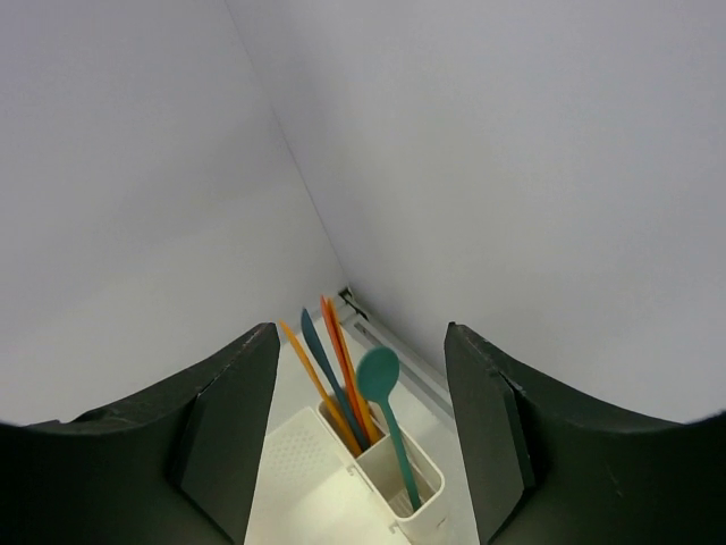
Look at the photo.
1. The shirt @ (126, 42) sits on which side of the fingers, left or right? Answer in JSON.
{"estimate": null}
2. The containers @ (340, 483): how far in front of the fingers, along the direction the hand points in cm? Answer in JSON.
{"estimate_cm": 5.5}
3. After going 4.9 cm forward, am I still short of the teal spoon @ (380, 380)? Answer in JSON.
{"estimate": true}
